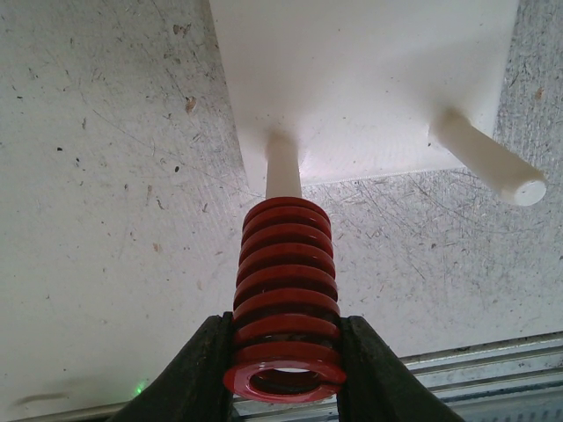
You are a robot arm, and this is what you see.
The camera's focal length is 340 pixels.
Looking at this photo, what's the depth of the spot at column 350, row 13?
140 mm
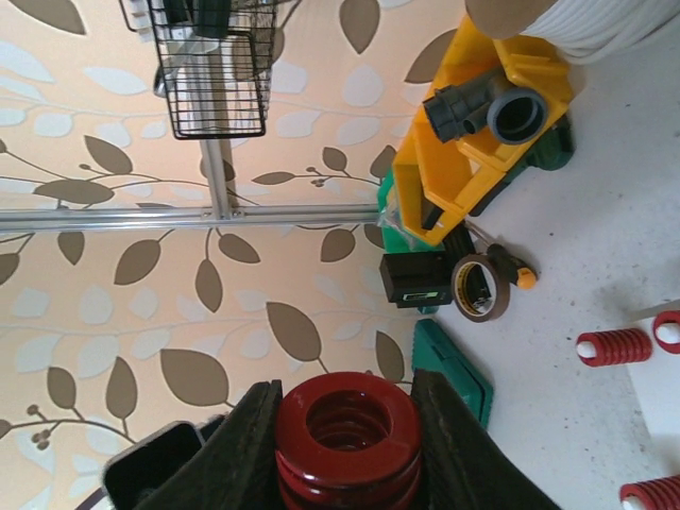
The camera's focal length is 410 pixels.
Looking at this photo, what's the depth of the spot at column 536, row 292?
519 mm
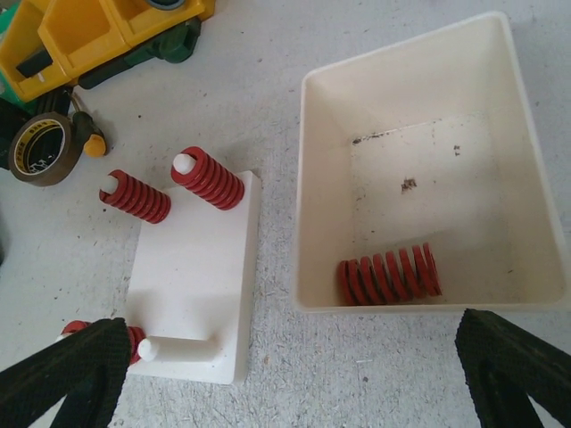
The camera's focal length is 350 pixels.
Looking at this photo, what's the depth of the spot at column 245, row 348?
240 mm
